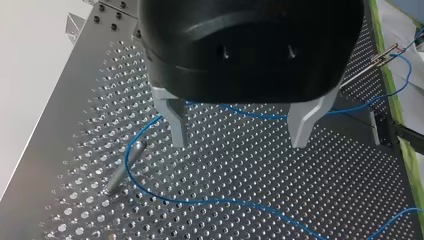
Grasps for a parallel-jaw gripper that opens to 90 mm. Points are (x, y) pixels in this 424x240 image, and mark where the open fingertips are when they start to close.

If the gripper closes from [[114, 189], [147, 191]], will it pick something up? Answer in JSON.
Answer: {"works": false, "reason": "misses"}

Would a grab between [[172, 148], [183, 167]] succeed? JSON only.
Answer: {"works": false, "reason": "misses"}

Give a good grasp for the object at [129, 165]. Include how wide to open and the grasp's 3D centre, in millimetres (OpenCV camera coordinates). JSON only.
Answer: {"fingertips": [[115, 157], [149, 161]], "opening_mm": 34, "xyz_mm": [-83, 30, 307]}

